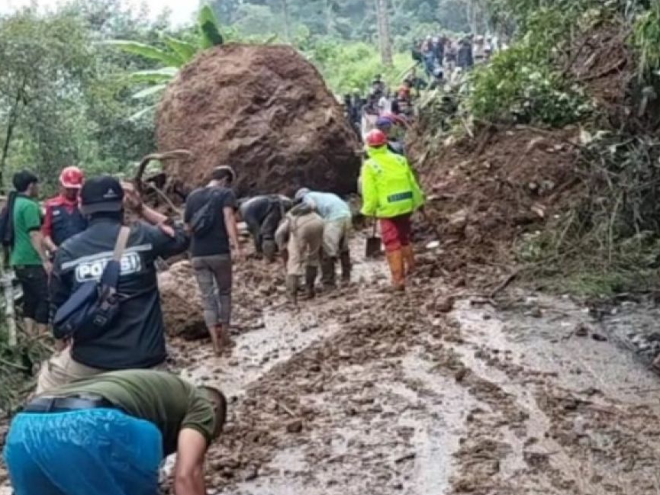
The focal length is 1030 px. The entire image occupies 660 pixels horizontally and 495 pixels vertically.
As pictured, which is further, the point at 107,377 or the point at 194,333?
the point at 194,333

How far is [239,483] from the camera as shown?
574cm

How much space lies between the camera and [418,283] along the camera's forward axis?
10838 millimetres

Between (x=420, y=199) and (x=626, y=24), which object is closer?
(x=420, y=199)

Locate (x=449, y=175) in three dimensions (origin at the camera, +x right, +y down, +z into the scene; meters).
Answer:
(1.65, -1.00, 14.22)

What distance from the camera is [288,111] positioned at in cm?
1696

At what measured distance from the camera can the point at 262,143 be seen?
54.3 ft

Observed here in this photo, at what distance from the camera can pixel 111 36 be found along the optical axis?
93.2 ft

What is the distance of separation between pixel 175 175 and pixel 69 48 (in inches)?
131

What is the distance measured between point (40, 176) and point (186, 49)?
628cm

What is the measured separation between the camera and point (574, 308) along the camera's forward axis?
9.17m

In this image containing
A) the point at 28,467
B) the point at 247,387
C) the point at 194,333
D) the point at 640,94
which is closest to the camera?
the point at 28,467

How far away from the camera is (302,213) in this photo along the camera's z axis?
11.1m

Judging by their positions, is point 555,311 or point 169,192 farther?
point 169,192

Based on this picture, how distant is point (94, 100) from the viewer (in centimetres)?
1703

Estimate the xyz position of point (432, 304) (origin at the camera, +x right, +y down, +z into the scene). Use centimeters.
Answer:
(96, 54, 965)

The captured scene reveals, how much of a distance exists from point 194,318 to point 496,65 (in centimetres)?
668

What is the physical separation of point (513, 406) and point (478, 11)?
105ft

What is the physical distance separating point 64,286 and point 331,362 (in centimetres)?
377

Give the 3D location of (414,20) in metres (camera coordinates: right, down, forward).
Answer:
(4.20, -11.28, 51.31)

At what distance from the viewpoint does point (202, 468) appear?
3463mm

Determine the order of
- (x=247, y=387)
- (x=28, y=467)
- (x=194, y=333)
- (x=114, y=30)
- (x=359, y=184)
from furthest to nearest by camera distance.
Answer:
(x=114, y=30)
(x=359, y=184)
(x=194, y=333)
(x=247, y=387)
(x=28, y=467)

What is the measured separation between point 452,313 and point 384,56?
23.7 meters
